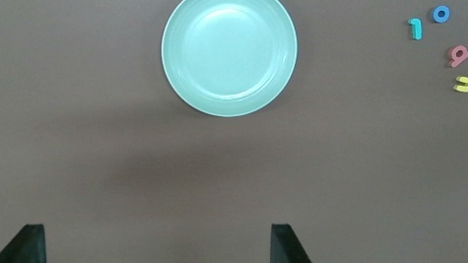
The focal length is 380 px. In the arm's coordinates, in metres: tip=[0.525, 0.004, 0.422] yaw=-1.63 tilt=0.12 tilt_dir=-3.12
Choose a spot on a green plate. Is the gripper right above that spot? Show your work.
Green plate: pixel (230, 36)
Going straight down, the gripper lands at: (173, 74)
Offset right in the picture ≈ 0.086 m
Offset up in the picture ≈ 0.051 m
Picture right, in the arm's axes = (cos(yaw), sin(yaw)) = (cos(-1.63), sin(-1.63)) = (-0.059, -0.998)
Picture up, in the arm's axes = (-sin(yaw), cos(yaw)) = (0.998, -0.059)
Move = offset right * picture right + offset up * picture up = 0.086 * (-0.059, -0.998) + 0.051 * (0.998, -0.059) = (0.046, -0.089) m
Goal = tip + move = (0.525, 0.004) + (0.046, -0.089) = (0.571, -0.085) m
Length of the move = sqrt(0.046^2 + (-0.089)^2) = 0.100 m
Lined up (within 0.02 m)? 0.100 >= 0.02, so no
